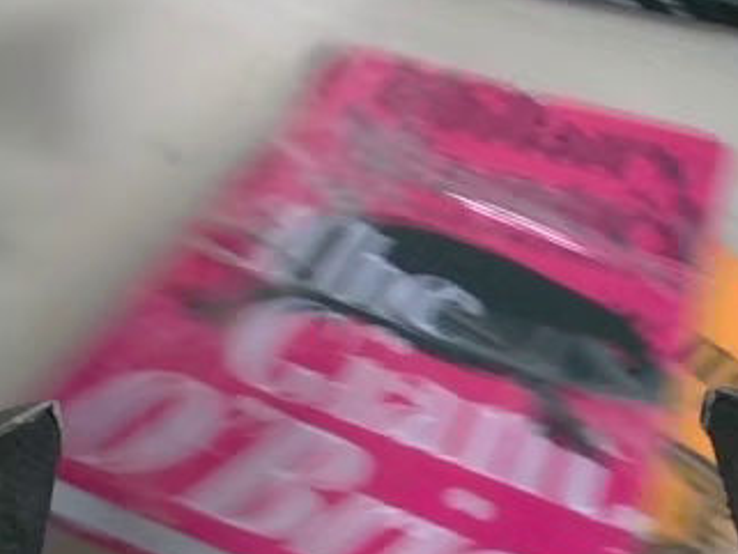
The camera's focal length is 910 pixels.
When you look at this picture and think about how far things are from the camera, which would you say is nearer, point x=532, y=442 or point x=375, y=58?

Point x=532, y=442

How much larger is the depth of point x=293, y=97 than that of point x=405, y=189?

Around 0.105m

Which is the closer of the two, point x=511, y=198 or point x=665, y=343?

Point x=665, y=343

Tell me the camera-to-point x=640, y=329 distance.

Around 0.282m

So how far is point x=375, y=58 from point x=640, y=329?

Around 0.169m

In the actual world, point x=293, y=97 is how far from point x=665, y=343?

Around 0.220m

